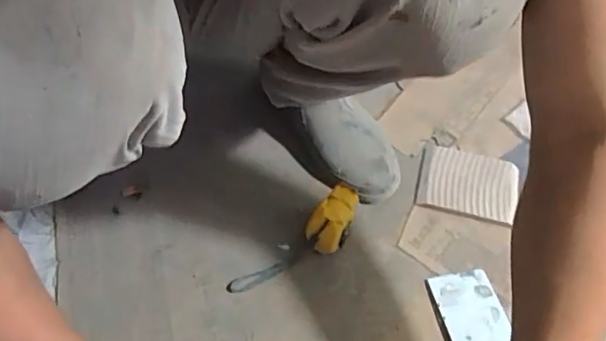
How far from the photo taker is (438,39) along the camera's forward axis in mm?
312

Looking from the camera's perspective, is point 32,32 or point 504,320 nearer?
point 32,32

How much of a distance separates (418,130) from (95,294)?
0.468 metres

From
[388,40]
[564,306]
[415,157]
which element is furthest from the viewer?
[415,157]

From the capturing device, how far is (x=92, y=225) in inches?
25.37

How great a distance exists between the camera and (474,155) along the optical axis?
732 mm

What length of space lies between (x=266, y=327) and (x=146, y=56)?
0.404 metres

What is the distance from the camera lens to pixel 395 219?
0.670m

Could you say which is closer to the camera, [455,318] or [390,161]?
[455,318]

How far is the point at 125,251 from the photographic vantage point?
630 millimetres

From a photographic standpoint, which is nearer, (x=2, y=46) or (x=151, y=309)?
(x=2, y=46)

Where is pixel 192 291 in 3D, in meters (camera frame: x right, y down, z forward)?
(-0.124, 0.136, 0.602)

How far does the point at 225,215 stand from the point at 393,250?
0.212m

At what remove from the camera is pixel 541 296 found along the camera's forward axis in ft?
1.342

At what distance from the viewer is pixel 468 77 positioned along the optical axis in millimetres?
836

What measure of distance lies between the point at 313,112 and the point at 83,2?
47.1 centimetres

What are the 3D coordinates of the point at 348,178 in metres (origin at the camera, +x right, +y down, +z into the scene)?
(0.056, 0.009, 0.666)

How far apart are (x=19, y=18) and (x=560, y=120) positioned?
34.2 centimetres

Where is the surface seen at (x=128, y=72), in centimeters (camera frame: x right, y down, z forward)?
(-7.8, -4.4, 23.9)

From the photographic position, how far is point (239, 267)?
62.6 centimetres

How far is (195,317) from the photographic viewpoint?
0.585m

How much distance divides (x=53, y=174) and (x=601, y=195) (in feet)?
1.165

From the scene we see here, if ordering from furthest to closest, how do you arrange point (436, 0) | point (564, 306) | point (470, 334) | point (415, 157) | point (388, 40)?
point (415, 157) > point (470, 334) > point (564, 306) > point (388, 40) > point (436, 0)
